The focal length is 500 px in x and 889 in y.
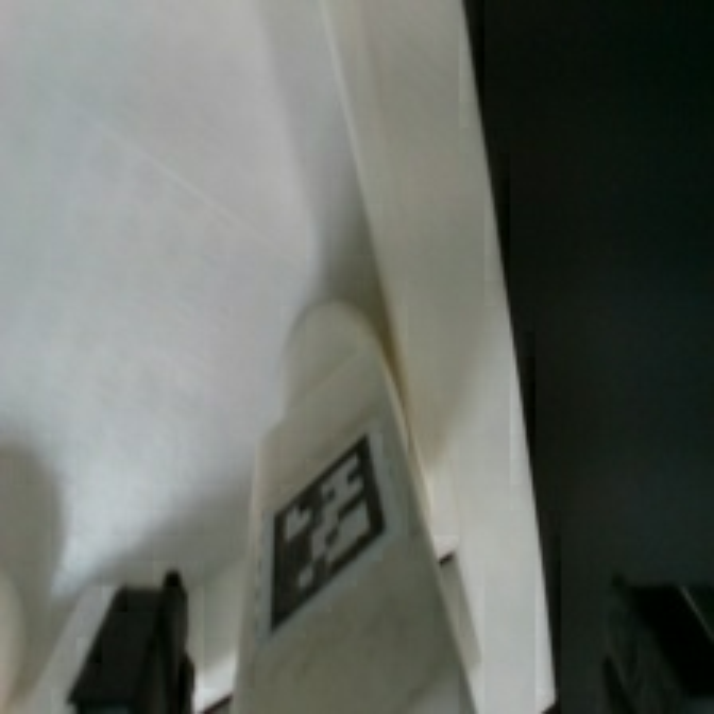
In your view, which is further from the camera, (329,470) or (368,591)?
(329,470)

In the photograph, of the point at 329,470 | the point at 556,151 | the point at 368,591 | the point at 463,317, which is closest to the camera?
the point at 368,591

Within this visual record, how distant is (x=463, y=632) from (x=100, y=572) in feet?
0.354

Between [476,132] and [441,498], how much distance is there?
5.3cm

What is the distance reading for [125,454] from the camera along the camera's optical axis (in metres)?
0.143

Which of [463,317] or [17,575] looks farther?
[17,575]

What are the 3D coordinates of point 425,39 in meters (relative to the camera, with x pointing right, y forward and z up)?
(0.014, 0.108, 0.038)

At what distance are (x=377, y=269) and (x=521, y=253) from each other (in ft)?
0.143

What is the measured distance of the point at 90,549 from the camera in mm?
148

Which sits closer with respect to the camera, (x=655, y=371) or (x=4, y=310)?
(x=4, y=310)

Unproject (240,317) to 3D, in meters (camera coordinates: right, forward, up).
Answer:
(-0.034, 0.140, 0.005)

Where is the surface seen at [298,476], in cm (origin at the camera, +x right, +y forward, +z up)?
(-1.3, 10.3, -1.5)

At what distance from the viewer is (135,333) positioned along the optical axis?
0.450ft

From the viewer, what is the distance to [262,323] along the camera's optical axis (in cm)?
14.1

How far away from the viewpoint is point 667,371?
0.166 m

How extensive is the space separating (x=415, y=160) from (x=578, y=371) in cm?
7.9

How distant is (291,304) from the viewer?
0.141 m

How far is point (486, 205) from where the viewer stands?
117mm

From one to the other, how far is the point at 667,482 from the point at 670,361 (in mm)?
27

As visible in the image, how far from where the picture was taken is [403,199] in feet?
0.375

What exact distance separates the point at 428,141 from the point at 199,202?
2.41 inches

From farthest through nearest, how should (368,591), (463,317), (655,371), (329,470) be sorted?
(655,371)
(463,317)
(329,470)
(368,591)

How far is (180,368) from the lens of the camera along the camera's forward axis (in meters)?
0.141
